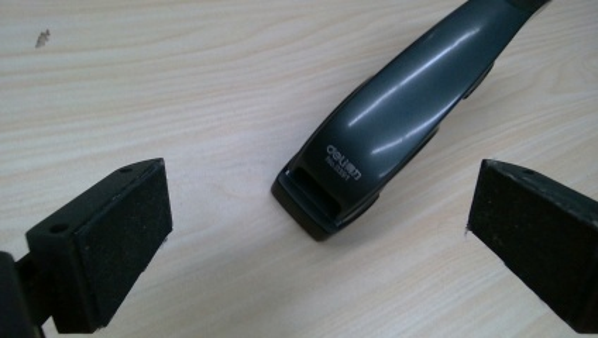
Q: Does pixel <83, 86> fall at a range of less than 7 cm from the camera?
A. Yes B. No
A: B. No
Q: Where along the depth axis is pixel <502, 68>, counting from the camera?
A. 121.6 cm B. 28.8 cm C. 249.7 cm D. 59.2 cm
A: B. 28.8 cm
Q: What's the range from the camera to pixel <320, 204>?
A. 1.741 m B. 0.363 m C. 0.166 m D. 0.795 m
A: C. 0.166 m
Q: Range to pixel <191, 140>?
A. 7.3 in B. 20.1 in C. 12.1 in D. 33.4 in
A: A. 7.3 in
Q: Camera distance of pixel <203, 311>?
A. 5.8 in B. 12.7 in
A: A. 5.8 in
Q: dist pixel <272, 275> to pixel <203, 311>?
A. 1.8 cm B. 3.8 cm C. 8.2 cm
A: B. 3.8 cm
